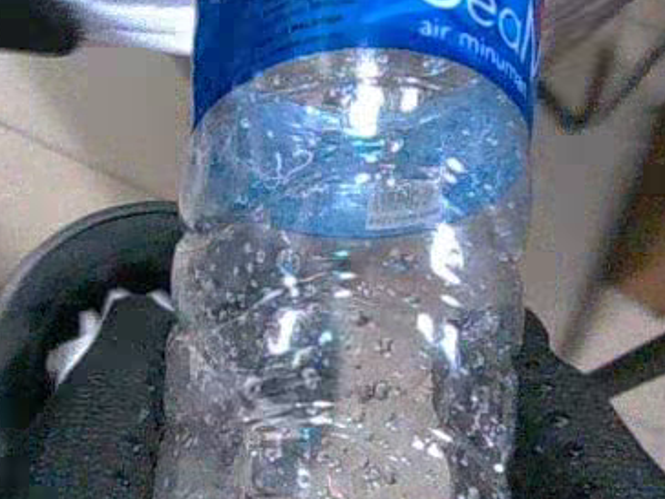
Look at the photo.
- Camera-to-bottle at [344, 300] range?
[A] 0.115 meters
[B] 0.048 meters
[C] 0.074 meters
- C
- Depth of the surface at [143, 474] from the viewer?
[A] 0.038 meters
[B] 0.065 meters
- B
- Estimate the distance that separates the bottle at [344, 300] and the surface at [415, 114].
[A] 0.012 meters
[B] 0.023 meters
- B
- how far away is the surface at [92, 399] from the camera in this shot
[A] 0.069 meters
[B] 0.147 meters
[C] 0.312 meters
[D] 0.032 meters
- A
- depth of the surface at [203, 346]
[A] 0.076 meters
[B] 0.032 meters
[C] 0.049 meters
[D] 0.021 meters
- A
